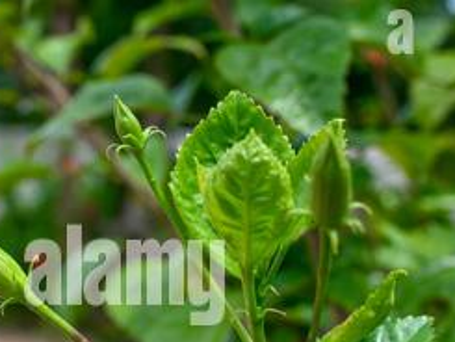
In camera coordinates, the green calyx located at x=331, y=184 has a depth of 61.8 cm.
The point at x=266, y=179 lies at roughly 63.2 cm from the camera.
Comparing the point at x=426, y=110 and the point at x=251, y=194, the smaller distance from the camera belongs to the point at x=251, y=194.
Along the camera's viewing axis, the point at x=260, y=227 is 64.7 cm out.
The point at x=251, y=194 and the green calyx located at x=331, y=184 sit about 3.1 cm from each other.
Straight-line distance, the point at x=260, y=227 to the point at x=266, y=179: 2.2 cm.
